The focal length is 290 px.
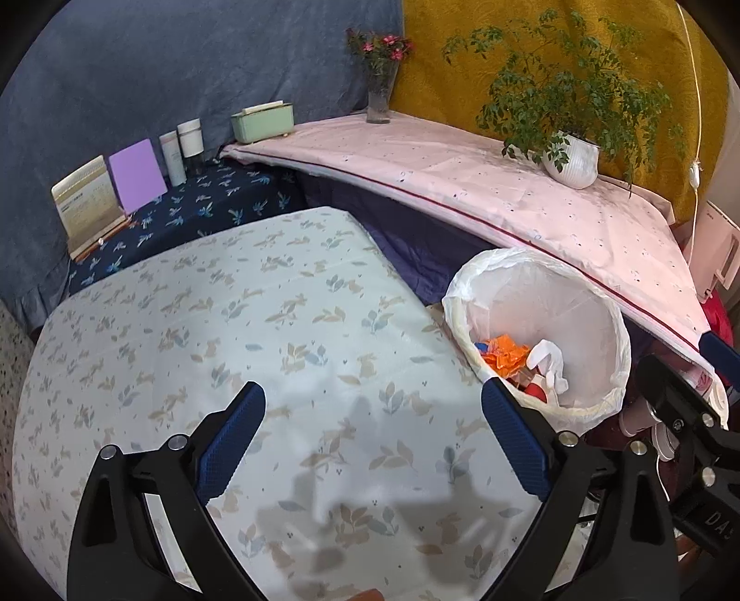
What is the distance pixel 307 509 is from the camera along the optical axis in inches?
6.29

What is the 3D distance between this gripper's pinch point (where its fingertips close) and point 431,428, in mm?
111

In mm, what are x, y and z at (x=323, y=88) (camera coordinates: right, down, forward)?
(-196, -866, 913)

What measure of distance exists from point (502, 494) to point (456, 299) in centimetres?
19.4

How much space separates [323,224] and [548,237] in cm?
34.5

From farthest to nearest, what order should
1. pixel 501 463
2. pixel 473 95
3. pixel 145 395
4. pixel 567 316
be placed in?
1. pixel 473 95
2. pixel 567 316
3. pixel 145 395
4. pixel 501 463

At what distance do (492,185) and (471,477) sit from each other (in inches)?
20.27

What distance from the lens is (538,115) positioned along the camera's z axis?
0.48 metres

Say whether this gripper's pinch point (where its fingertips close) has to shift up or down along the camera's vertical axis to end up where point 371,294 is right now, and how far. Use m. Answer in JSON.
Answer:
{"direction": "up", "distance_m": 0.041}

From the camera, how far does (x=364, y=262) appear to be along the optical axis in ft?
1.17

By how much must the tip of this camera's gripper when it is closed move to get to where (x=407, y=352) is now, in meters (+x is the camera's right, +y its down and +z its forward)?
(0.033, 0.013, 0.126)

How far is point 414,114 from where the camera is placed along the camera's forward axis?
1032mm

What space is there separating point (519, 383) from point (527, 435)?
1.118 feet

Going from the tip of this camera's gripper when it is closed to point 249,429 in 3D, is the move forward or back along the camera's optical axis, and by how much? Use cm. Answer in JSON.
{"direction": "back", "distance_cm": 3.8}

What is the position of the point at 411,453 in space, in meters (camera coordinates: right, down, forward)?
(0.031, 0.116, 0.191)

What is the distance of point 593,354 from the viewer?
0.997 ft

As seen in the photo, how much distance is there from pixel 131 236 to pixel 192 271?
1.300 ft

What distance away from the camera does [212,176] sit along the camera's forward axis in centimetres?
75.9

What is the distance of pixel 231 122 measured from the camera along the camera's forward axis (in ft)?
2.56

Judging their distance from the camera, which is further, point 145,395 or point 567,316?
point 567,316

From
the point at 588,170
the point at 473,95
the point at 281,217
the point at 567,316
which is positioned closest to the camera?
the point at 567,316

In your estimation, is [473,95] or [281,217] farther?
[473,95]

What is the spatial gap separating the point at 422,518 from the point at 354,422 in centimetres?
9.4

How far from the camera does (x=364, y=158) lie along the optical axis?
53.6cm

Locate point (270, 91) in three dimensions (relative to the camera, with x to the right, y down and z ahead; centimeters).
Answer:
(-37.1, -76.9, 79.4)

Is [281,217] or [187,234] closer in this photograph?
[281,217]

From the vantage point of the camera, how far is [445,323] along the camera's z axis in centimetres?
29.8
